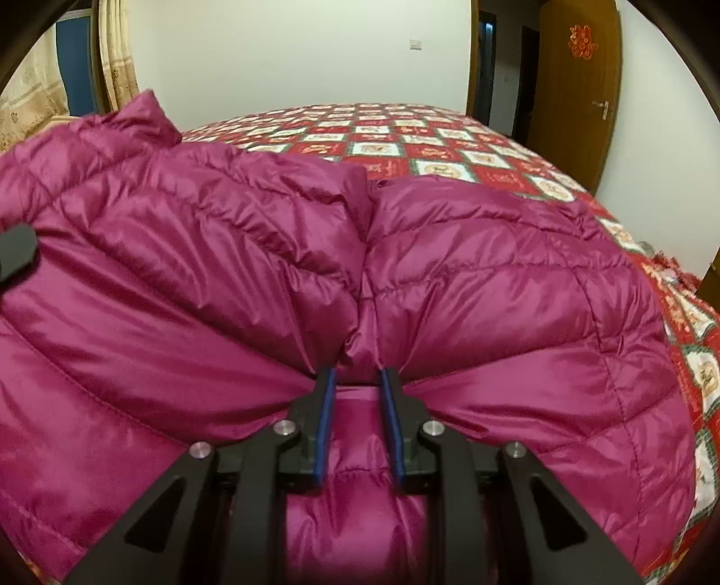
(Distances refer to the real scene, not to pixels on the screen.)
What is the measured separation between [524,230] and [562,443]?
126 mm

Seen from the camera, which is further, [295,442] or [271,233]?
[271,233]

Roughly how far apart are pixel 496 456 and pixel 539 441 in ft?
0.144

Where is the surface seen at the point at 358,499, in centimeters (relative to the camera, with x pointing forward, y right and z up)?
(7.7, 0.3, -6.5)

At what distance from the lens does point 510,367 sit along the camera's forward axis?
4.32 inches

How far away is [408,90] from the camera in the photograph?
54.92 inches

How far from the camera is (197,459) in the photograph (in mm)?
64

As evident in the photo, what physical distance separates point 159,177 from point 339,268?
13.8 cm

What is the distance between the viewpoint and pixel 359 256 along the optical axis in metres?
0.138

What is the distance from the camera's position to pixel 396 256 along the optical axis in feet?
0.445

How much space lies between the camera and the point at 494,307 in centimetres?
11.6

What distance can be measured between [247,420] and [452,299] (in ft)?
0.343

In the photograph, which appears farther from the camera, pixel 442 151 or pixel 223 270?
pixel 442 151

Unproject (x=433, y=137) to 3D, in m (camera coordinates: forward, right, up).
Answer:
(0.453, 0.163, 0.335)

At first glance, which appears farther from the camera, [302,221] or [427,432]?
[302,221]

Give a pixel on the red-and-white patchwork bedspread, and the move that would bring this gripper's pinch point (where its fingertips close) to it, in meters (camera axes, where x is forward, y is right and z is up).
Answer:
(450, 153), offset (0.259, 0.165, 0.294)

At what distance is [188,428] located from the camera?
94mm

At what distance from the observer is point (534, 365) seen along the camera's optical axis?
0.107m
